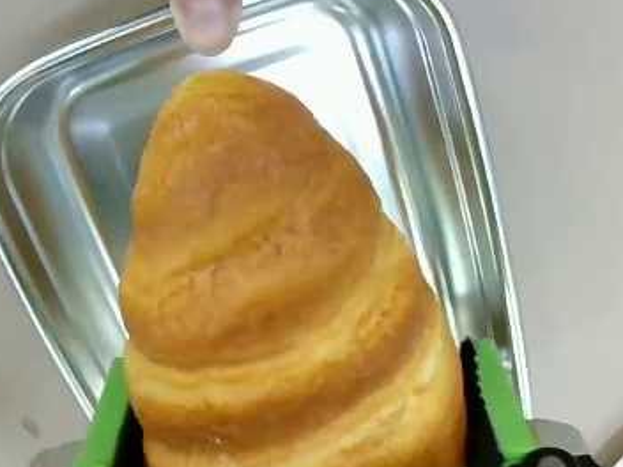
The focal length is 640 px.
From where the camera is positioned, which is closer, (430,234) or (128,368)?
(128,368)

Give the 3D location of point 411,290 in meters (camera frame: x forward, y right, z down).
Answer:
(0.113, 0.018, 0.010)

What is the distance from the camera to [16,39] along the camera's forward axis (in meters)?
0.18

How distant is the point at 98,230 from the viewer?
8.13 inches

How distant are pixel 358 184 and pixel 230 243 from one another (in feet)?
0.08

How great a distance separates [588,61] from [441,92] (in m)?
0.09

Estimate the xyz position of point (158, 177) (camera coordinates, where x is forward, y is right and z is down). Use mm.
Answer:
(105, -25, -9)

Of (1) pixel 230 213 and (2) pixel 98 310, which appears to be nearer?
(1) pixel 230 213

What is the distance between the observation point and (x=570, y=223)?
0.25 m

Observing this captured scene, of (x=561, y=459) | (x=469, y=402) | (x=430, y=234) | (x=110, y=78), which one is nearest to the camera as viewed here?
(x=561, y=459)

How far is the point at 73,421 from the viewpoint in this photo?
0.773 feet

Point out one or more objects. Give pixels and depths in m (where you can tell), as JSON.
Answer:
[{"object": "bread", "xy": [282, 340], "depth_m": 0.103}, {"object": "container", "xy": [434, 108]}]

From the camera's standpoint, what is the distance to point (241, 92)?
105 millimetres

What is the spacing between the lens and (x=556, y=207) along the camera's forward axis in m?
0.24

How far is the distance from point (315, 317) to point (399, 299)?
1.6cm

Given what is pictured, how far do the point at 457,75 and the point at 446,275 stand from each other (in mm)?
95

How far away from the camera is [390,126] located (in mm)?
212

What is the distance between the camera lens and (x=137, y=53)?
0.18 m
